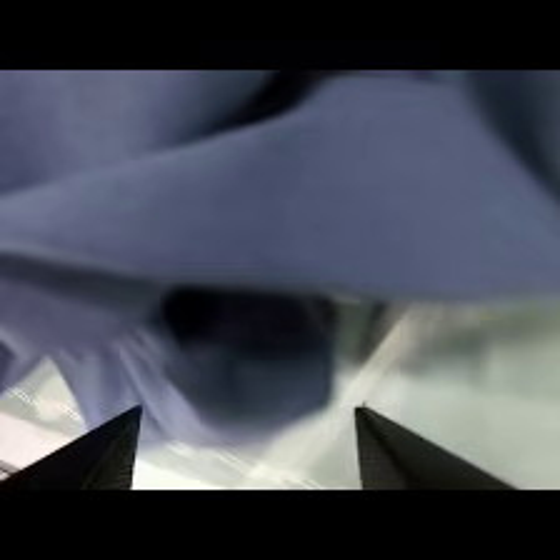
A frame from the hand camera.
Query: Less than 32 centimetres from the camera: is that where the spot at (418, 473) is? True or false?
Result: True
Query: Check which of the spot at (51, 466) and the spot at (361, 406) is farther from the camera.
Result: The spot at (361, 406)
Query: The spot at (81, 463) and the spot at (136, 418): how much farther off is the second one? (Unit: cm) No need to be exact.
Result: Around 4 centimetres
